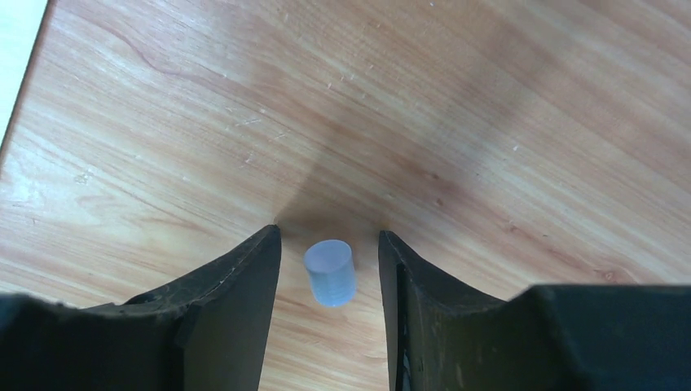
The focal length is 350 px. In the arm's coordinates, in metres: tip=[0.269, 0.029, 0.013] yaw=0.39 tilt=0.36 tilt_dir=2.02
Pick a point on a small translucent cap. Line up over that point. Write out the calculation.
Small translucent cap: at (330, 273)
Spot straight below the gripper: (328, 232)
Offset right in the image ~ 0.000 m
Offset up in the image ~ -0.017 m
Image right, in the arm's axes = (cos(yaw), sin(yaw)) = (cos(0.39), sin(0.39)) = (0.925, 0.380)
Image up, in the arm's axes = (-sin(yaw), cos(yaw)) = (-0.380, 0.925)
Move = offset right * image right + offset up * image up = 0.000 * (0.925, 0.380) + (-0.017) * (-0.380, 0.925) = (0.006, -0.016) m
New position = tip + move = (0.269, 0.029) + (0.006, -0.016) = (0.275, 0.013) m
Length of the move = sqrt(0.006**2 + (-0.016)**2) = 0.017 m
Lined up before moving (within 0.02 m)? 0.017 < 0.02, so yes
